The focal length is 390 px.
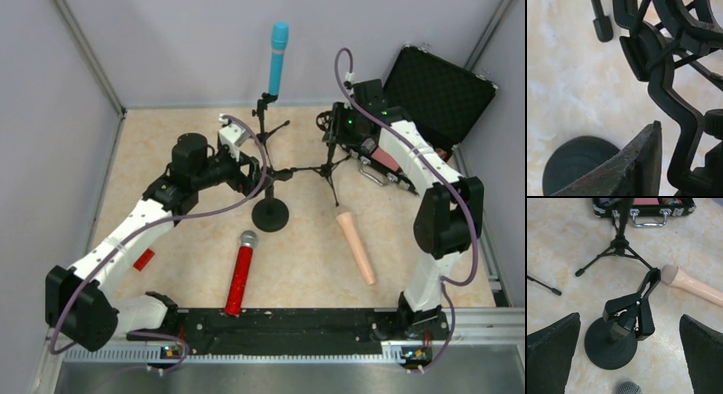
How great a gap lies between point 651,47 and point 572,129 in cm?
27.7

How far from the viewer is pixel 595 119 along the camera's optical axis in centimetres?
38.6

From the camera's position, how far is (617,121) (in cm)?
37.2

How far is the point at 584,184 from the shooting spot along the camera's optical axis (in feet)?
0.311

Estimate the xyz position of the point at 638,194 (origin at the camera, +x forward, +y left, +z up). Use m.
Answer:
(0.100, -0.004, -0.024)

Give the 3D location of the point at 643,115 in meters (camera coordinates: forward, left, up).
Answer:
(0.355, -0.018, -0.016)

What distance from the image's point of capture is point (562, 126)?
0.410 metres

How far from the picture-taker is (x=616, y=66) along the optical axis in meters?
0.360

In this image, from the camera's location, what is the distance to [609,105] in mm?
373

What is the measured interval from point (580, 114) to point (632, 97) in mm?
62

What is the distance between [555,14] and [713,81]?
169 mm

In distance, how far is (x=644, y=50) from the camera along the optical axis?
0.139 metres

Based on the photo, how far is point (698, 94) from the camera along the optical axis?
321mm

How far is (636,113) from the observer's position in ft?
1.176

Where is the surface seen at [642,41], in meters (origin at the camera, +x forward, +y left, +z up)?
(0.139, -0.006, 0.020)
